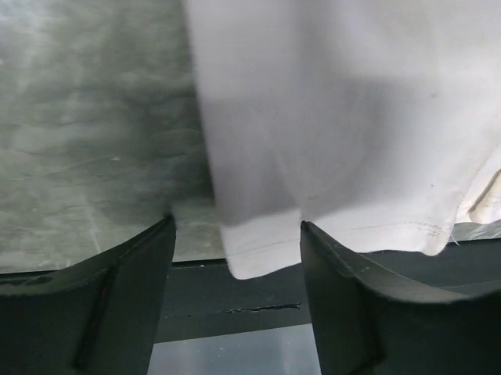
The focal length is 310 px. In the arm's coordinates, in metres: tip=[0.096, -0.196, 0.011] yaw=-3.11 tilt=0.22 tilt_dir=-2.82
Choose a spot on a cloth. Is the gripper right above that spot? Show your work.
Cloth: pixel (352, 111)
Going straight down, the gripper lands at: (236, 222)
Error right in the image ≈ 0.046 m
Error up in the image ≈ 0.057 m
Image right, in the arm's axes = (cos(yaw), sin(yaw)) = (cos(-3.11), sin(-3.11)) = (-1.000, -0.032)
Image up, in the arm's axes = (-sin(yaw), cos(yaw)) = (0.032, -1.000)
Move = error right × image right + error up × image up = 0.046 × (-1.000, -0.032) + 0.057 × (0.032, -1.000) = (-0.044, -0.058) m
New position = tip + move = (0.096, -0.196) + (-0.044, -0.058) = (0.052, -0.254) m
Length of the move = √((-0.044)² + (-0.058)²) = 0.073 m
Lined up (within 0.02 m)? 0.073 ≥ 0.02, so no
